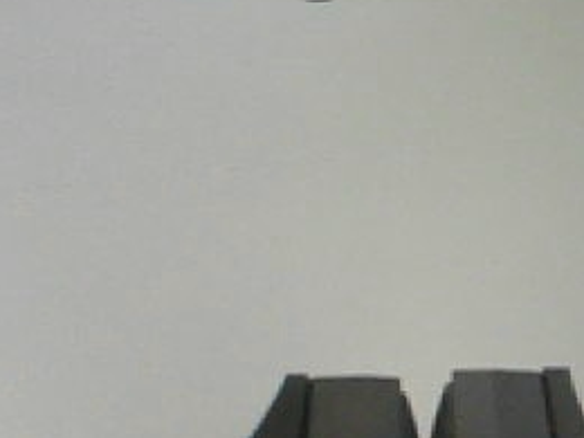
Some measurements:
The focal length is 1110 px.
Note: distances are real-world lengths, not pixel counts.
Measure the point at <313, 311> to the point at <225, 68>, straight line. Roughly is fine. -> 2 ft
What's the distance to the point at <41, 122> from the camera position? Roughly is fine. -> 6 ft
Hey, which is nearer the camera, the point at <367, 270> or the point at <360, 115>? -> The point at <367, 270>
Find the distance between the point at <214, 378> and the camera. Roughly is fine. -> 5 ft
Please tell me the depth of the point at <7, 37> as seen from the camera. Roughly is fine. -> 7 ft
